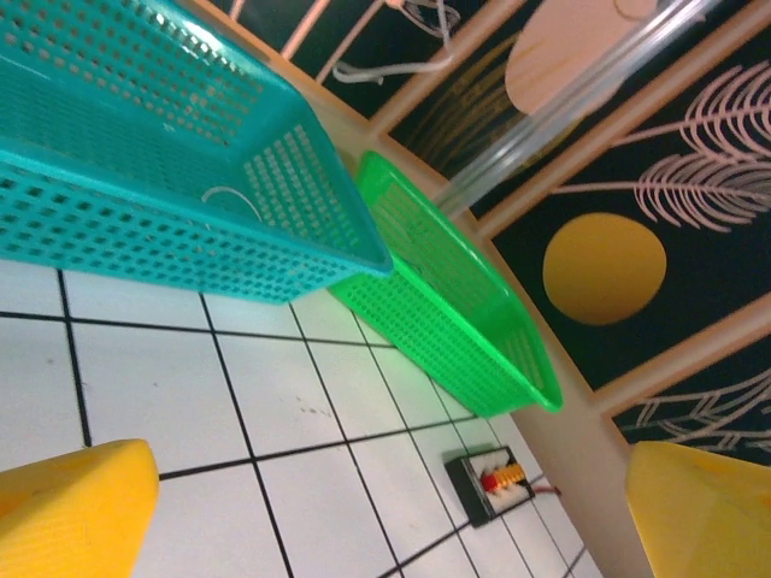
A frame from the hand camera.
Q: Pushed sideways the long way to the frame's border, which border does the teal basket near (164,161) hit, right or left?
A: right
Q: If something struck the teal basket near (164,161) on its right as seen in the photo, would the teal basket near (164,161) move toward the edge or the middle of the frame?
A: the edge
